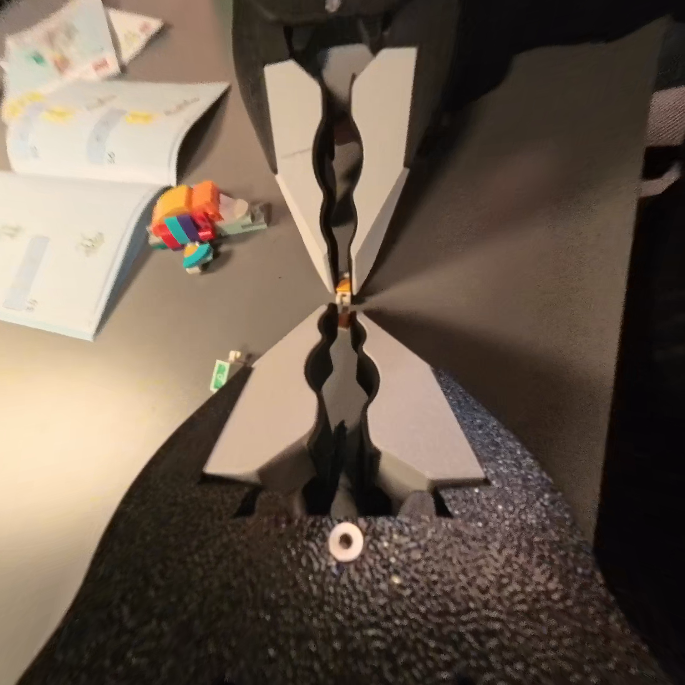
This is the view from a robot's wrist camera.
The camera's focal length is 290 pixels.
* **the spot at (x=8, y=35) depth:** 364 mm
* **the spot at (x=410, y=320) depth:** 155 mm
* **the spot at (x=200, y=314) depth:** 178 mm
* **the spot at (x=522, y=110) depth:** 195 mm
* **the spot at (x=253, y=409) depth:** 80 mm
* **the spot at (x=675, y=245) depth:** 148 mm
